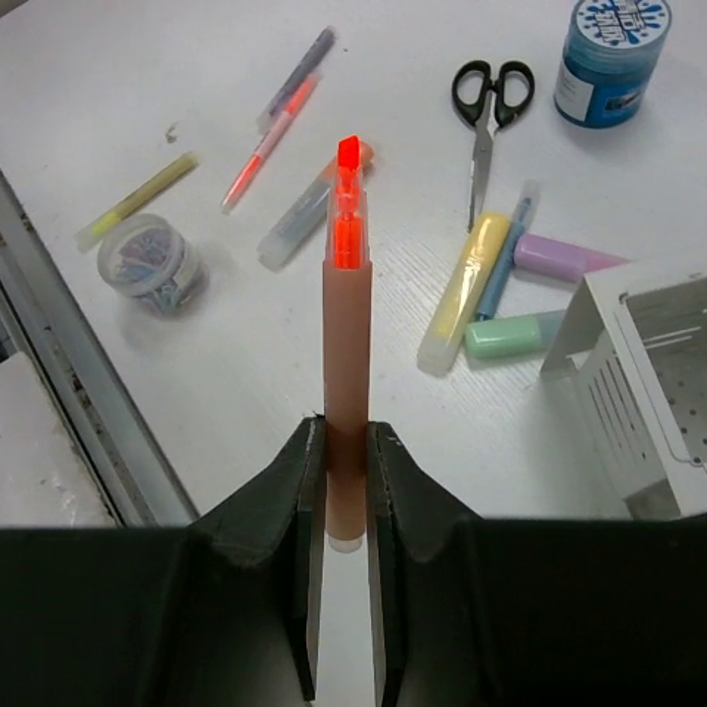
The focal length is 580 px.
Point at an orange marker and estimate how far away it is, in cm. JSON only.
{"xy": [296, 102], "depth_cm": 49.0}
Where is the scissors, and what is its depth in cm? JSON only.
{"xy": [476, 114], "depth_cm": 45.1}
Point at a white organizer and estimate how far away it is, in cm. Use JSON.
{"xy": [690, 357], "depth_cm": 33.3}
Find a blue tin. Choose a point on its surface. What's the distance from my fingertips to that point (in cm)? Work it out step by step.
Where the fingertips would meet: at (345, 432), depth ≈ 14.9 cm
Blue tin: at (613, 43), depth ≈ 37.7 cm
Ahead = object depth − fingertip depth = 37.7 − 14.9 = 22.8 cm
Right of the fingertips ≈ 17.6 cm
Down from the fingertips ≈ -22.3 cm
Straight-line distance = √(ahead² + right² + down²) = √(22.8² + 17.6² + (-22.3)²) = 36.4 cm
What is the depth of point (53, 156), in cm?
51.7
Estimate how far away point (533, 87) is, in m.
0.452
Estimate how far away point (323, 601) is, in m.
0.340
